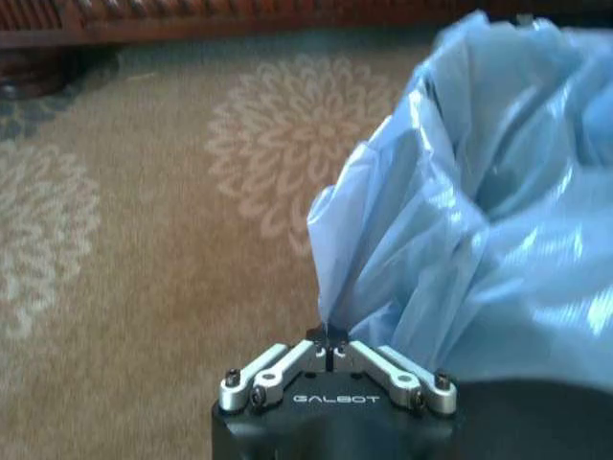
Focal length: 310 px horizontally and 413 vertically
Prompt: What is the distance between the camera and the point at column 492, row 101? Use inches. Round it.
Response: About 9 inches

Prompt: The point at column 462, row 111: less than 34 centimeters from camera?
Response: Yes

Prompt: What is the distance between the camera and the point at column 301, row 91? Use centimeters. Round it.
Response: About 66 centimeters

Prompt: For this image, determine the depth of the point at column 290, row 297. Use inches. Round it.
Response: About 16 inches

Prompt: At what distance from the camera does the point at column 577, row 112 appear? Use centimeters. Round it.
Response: About 21 centimeters

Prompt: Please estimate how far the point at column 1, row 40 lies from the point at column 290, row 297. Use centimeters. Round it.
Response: About 56 centimeters

